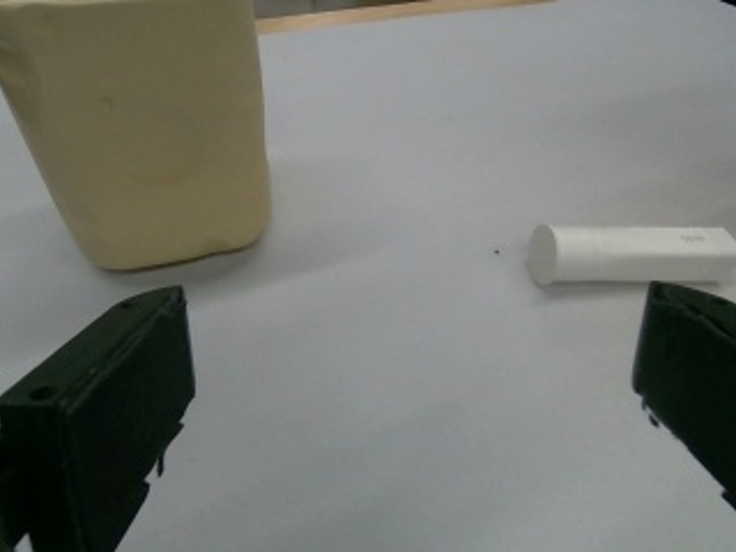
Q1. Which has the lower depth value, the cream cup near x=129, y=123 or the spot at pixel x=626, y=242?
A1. the cream cup near x=129, y=123

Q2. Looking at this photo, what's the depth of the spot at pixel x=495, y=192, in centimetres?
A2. 27 centimetres

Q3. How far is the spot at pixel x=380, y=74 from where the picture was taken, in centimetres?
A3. 37 centimetres

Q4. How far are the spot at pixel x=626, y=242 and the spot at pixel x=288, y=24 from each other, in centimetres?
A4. 37 centimetres

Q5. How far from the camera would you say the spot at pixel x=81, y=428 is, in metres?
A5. 0.06 metres

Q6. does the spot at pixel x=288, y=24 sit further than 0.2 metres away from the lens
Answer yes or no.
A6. yes

